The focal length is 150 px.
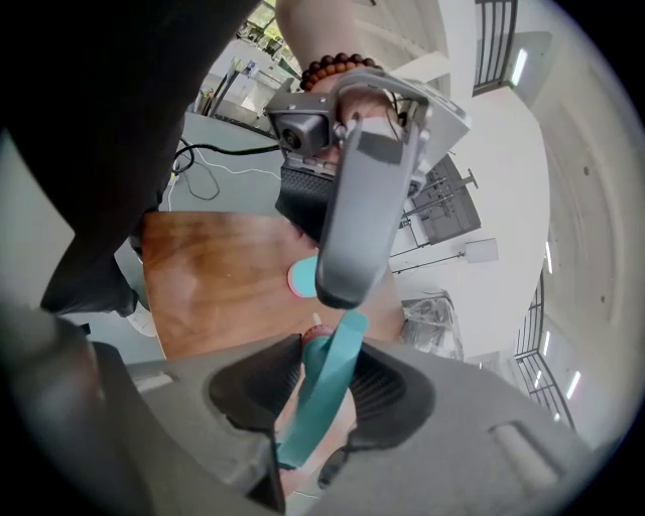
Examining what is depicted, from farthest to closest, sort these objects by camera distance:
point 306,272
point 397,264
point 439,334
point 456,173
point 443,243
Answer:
1. point 397,264
2. point 443,243
3. point 456,173
4. point 439,334
5. point 306,272

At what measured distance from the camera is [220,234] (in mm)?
227

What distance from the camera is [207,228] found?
0.212 metres

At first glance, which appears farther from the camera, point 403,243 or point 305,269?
point 403,243

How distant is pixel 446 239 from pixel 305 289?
2.041 m

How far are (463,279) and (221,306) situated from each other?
242.4 cm

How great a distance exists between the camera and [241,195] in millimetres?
1066

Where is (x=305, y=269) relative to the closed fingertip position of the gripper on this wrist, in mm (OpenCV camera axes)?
(-29, -30, 199)

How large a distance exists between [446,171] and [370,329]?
1.984 m

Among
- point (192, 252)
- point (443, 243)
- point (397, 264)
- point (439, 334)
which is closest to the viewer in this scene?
point (192, 252)

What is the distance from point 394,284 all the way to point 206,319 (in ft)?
2.955

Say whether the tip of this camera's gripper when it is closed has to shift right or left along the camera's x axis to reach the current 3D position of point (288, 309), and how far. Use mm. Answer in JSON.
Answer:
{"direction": "left", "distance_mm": 63}

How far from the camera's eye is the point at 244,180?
1.114 meters

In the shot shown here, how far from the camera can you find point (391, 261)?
2.120 metres

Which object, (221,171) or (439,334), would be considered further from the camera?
(221,171)

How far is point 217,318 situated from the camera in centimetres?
19.0

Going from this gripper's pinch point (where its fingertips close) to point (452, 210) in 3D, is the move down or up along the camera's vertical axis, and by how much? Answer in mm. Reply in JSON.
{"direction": "up", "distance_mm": 629}

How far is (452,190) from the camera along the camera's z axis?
1.358m

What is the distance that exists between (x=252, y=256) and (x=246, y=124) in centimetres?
181.1

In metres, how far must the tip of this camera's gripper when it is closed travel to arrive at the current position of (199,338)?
0.184

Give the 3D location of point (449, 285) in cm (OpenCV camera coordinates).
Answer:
(169.9, 36.7, 168.7)

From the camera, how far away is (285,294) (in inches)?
11.59

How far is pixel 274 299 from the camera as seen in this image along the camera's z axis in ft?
0.895

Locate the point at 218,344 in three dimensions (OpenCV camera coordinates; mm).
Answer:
(-154, 125, 178)

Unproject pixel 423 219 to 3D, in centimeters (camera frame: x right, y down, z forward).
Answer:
(125.6, -49.5, 167.9)

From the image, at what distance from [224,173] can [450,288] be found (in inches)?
110.83

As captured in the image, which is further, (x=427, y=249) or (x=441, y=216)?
(x=427, y=249)
